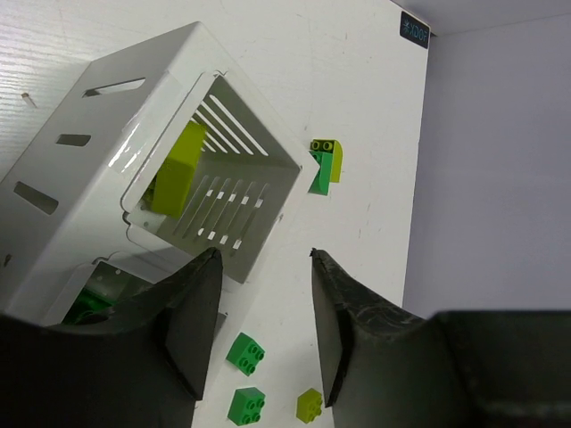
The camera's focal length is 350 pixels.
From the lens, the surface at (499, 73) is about 0.580 m away.
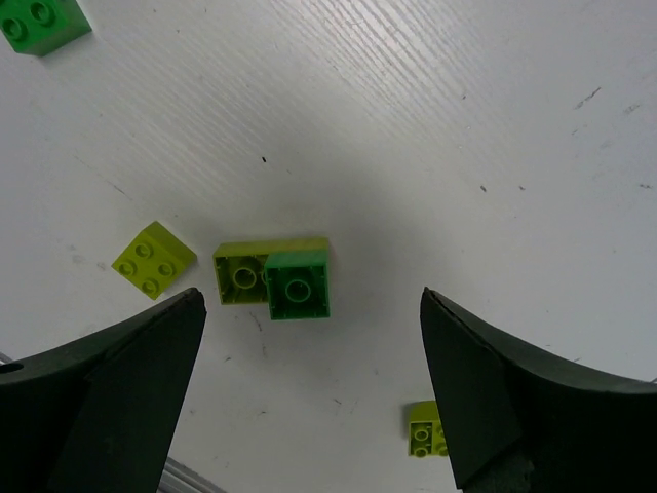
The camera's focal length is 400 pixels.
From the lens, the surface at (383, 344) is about 0.270 m away.
